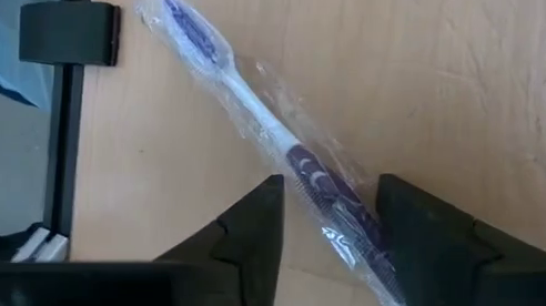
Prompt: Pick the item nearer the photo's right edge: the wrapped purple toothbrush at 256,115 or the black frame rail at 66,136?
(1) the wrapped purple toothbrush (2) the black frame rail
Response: 1

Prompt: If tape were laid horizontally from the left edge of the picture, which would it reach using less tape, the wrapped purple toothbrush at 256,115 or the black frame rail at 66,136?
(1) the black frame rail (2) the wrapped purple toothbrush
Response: 1

